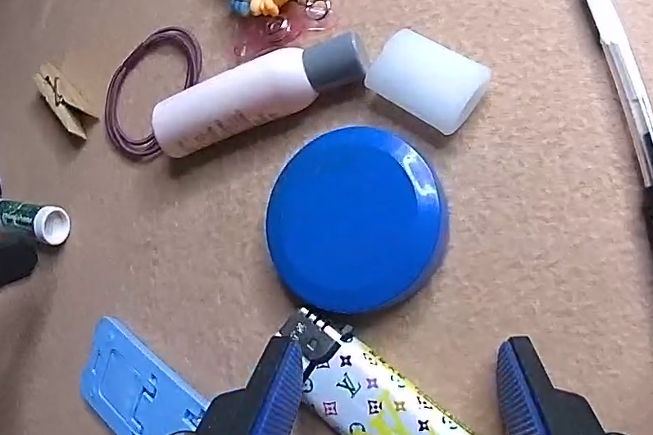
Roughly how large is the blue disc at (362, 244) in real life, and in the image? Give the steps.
Actual span ≈ 4.9 cm
Edges: (325, 133), (383, 307)
Apparent span = √((383 - 325)² + (307 - 133)²) = 183 px
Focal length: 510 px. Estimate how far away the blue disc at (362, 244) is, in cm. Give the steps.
Distance = focal length · actual span / apparent span = 510 · 4.9 / 183 = 13.7 cm
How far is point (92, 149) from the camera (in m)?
0.182
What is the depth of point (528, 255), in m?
0.127
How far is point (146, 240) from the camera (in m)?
0.164
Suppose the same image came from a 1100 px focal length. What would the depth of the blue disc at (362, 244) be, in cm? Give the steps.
Distance = focal length · actual span / apparent span = 1100 · 4.9 / 183 = 29.5 cm
